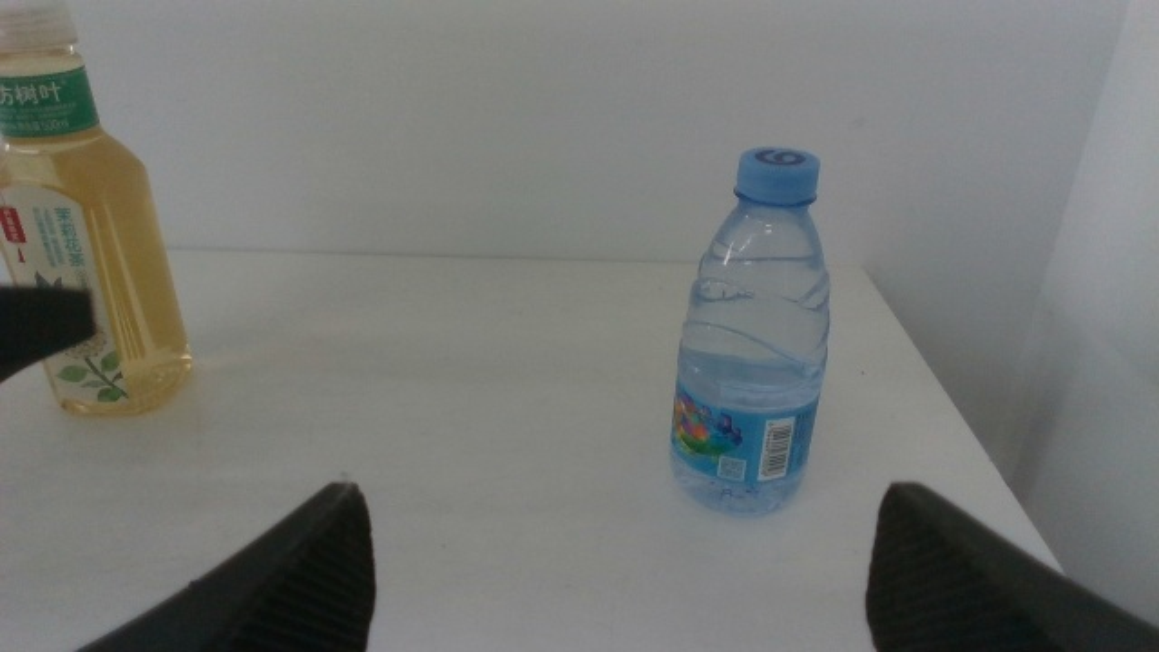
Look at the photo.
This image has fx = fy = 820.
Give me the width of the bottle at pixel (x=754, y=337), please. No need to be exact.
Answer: Approximately 6 centimetres
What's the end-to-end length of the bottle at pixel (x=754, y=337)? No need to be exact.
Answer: Approximately 16 centimetres
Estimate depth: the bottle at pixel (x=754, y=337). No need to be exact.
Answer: Approximately 34 centimetres
